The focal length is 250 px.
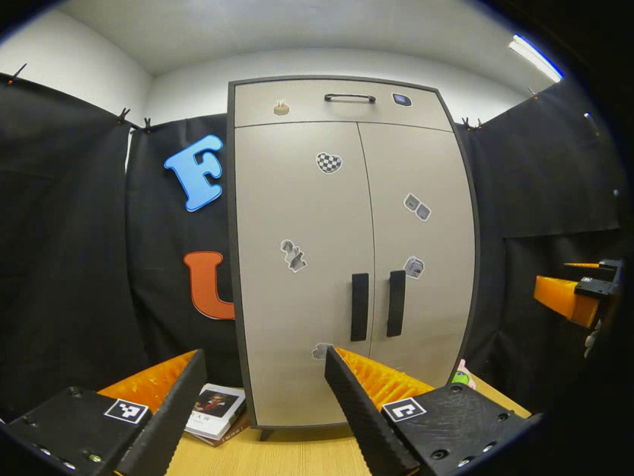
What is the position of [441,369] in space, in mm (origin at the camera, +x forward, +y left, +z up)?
(455, -324, -346)

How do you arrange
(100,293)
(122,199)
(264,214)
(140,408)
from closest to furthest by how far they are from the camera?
(140,408)
(264,214)
(100,293)
(122,199)

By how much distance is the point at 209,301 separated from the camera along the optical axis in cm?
80.1

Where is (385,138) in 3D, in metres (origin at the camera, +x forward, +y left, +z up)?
(0.456, -0.150, 0.232)

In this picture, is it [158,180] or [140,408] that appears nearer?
[140,408]

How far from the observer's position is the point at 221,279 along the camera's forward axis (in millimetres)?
813

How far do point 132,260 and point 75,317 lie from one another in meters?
0.364

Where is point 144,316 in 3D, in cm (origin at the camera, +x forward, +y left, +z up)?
(74.5, 67.1, -35.8)

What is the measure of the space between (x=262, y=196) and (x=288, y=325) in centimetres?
27.5

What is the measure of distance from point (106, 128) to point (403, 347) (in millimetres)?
1260

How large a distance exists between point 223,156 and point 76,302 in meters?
0.812

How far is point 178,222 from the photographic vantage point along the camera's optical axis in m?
0.812

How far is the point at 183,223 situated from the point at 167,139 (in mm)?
441

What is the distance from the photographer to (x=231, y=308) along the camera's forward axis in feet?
2.668

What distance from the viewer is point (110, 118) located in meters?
0.601

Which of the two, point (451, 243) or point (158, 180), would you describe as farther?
point (158, 180)

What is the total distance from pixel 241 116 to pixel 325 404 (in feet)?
2.431

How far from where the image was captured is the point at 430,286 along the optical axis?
46.2 cm

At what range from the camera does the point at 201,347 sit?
0.785 m

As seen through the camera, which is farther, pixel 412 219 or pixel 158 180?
pixel 158 180

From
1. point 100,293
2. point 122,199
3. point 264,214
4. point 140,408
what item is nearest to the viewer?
point 140,408

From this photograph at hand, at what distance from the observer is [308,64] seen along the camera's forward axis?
4.156 ft

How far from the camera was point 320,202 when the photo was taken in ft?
1.427
